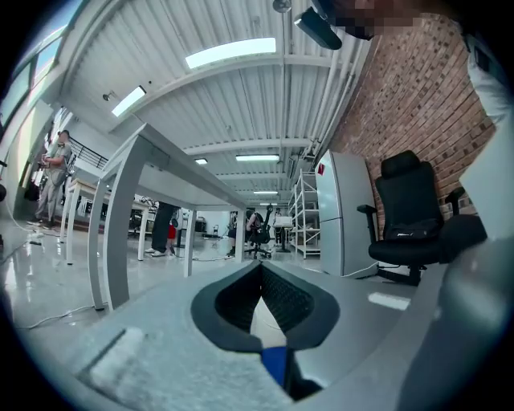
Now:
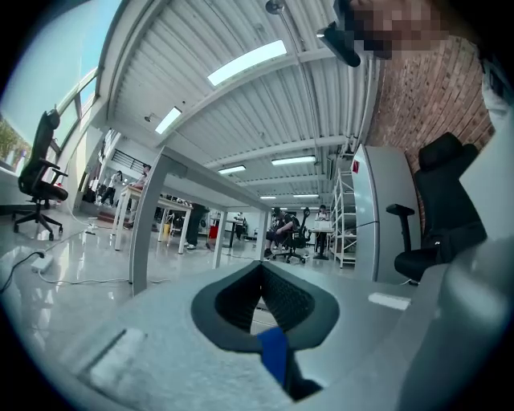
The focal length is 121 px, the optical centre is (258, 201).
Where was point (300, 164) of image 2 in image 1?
[263, 162]
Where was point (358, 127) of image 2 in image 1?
[323, 133]
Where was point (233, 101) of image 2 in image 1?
[205, 89]
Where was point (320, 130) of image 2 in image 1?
[286, 131]
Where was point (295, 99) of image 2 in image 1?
[269, 98]
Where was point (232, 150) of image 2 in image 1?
[194, 141]
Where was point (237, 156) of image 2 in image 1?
[199, 148]
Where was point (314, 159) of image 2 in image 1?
[278, 158]
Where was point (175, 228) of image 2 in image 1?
[129, 229]
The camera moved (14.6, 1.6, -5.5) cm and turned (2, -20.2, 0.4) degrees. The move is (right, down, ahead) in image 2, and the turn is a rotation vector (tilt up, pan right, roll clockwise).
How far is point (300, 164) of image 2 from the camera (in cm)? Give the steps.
Match in image 1: (263, 162)
Lens distortion: small
With the camera's turn undone = (263, 162) rotated by (-2, 20.2, -0.4) degrees = (308, 164)
Shift in x = 308 − 300 = 8 px, too small to triangulate
Estimated depth ≈ 379.4 cm
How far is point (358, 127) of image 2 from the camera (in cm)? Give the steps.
Match in image 1: (323, 133)
Lens distortion: too large to triangulate
Estimated depth ≈ 162.5 cm
